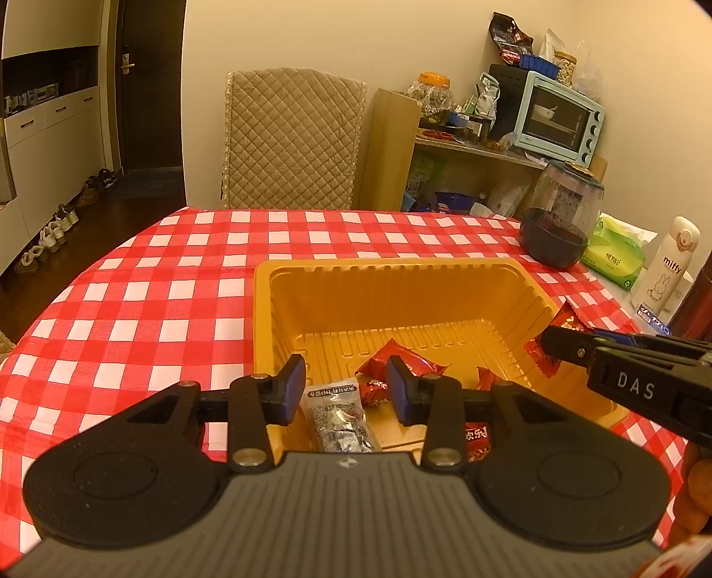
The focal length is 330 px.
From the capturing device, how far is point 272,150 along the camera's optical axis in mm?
967

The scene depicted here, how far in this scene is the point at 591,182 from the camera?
39.1 centimetres

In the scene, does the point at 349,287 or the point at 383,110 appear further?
the point at 383,110

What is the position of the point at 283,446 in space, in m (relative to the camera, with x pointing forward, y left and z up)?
(0.155, 0.033, -0.086)

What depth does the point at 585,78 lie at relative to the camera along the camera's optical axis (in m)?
0.881

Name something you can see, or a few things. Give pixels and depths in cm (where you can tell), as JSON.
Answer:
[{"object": "yellow plastic tray", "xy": [391, 284], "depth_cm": 30.7}, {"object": "quilted chair", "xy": [291, 138], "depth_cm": 96.2}, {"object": "dark glass jar", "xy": [560, 218]}, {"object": "white Miffy bottle", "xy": [667, 262]}, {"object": "green tissue pack", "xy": [616, 255], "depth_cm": 47.5}, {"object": "blue toaster oven", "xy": [560, 118], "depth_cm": 98.5}]

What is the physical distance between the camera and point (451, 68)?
1083 mm

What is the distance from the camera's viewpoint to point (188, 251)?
1.271 feet

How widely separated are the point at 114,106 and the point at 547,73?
10.226 feet

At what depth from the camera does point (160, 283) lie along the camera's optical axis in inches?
12.94

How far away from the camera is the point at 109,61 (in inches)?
69.14

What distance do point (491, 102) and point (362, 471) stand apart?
1311 mm

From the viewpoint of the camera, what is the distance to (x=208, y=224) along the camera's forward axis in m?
0.443

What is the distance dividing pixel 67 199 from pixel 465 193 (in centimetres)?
263.3

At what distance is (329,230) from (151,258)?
0.247 m

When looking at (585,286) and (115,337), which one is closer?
(115,337)

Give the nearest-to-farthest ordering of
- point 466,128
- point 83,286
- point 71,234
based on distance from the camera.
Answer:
point 83,286 < point 466,128 < point 71,234

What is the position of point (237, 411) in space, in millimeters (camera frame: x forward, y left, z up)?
(79, 28, -34)
